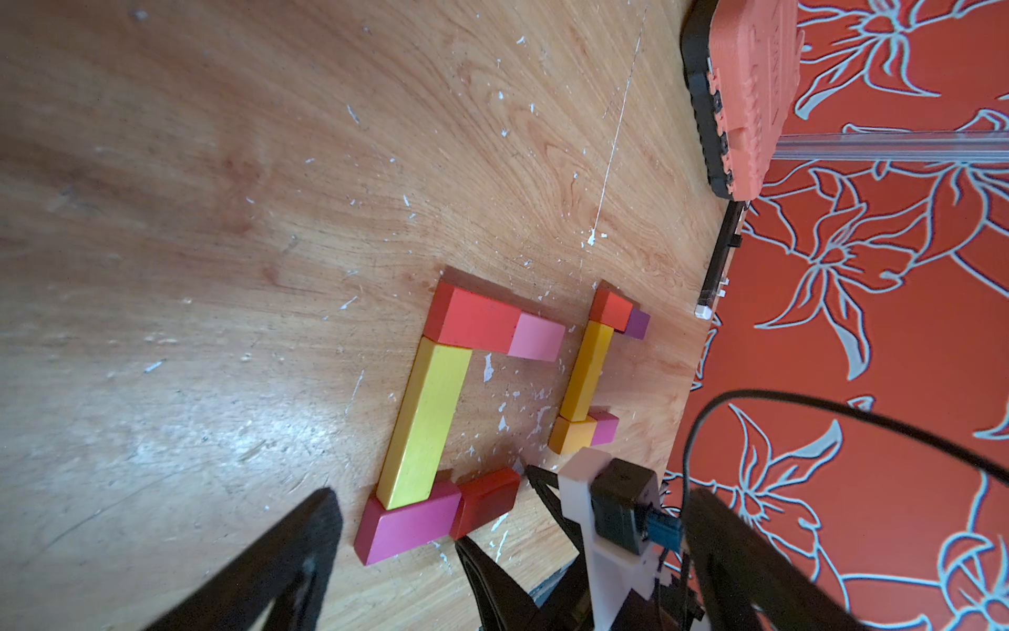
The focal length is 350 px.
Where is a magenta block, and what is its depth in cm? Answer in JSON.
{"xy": [408, 524], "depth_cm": 20.5}
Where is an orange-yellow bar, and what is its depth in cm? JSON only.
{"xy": [587, 372], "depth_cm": 32.9}
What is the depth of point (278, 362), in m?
0.146
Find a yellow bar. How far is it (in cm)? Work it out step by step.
Position in the image: (426, 421)
Edge pixels: (398, 507), (446, 346)
Span in pixels = √((446 − 398)² + (507 − 346)²) = 168 px
Physical span ≈ 8.9 cm
Depth = focal length × physical span ÷ span in pixels = 350 × 8.9 ÷ 168 = 18.5 cm
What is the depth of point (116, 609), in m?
0.127
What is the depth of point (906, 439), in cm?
58.2
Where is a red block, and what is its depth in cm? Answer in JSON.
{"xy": [474, 322], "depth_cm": 20.5}
